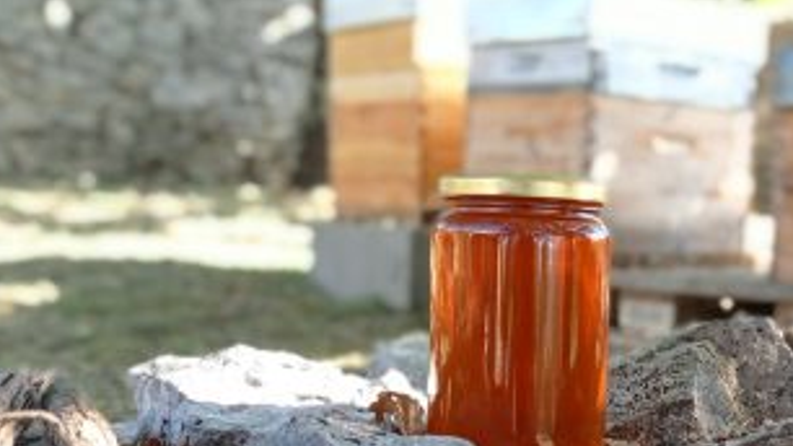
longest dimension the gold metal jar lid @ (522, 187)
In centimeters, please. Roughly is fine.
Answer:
8
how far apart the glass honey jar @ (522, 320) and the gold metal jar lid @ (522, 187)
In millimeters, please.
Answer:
70
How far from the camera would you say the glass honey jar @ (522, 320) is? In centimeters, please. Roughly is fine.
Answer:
98
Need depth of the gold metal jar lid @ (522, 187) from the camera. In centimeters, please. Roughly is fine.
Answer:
96
